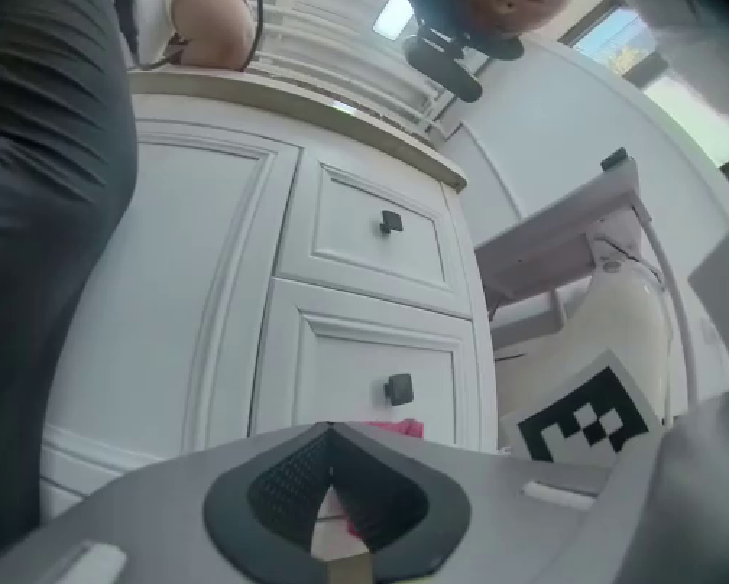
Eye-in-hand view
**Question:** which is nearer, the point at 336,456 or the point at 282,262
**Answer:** the point at 336,456

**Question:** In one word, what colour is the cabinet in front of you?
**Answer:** White

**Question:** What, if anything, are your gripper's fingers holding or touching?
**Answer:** It's unclear whether my gripper is touching anything, but something pink is visible just behind and between its fingers.

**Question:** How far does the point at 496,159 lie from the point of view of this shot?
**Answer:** 54.1 in

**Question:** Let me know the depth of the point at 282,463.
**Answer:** 2.3 in

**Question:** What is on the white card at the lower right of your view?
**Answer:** It is a black and white square marker pattern, like a fiducial tag.

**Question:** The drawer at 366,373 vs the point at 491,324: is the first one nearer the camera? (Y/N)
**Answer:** Y

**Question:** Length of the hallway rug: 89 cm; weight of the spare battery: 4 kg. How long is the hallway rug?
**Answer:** The hallway rug is 89 cm long.

